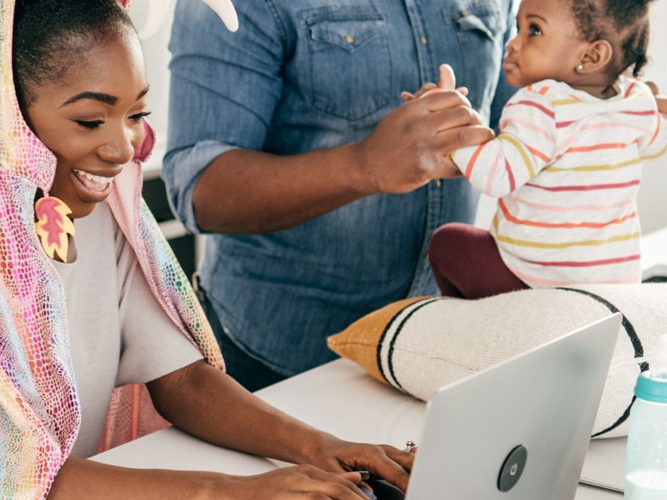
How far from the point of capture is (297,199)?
1566 mm

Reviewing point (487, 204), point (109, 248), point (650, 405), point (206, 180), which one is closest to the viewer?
point (650, 405)

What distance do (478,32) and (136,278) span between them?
774mm

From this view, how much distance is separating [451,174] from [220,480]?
47 cm

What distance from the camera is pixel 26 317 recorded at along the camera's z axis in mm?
1120

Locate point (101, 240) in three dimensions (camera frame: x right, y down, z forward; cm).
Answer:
(-24, -1, 130)

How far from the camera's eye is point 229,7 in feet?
3.79

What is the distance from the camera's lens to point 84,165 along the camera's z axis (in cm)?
116

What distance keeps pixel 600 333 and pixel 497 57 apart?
96cm

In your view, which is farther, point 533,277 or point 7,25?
point 533,277

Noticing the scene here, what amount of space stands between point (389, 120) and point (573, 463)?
1.49 ft

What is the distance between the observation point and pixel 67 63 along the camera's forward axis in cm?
112

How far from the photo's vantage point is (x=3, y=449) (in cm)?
109

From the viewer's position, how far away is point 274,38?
67.3 inches

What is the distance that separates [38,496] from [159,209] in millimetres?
2163

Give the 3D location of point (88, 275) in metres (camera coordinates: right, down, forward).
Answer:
(-0.25, 0.03, 1.28)

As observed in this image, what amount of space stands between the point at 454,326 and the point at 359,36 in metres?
0.55

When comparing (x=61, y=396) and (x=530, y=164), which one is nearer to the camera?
(x=61, y=396)

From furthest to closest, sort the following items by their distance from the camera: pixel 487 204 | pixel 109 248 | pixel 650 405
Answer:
pixel 487 204, pixel 109 248, pixel 650 405

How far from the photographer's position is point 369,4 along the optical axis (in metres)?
1.78

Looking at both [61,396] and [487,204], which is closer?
[61,396]

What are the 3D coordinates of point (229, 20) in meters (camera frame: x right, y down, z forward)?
(-0.10, -0.21, 1.15)

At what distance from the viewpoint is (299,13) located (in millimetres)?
1719
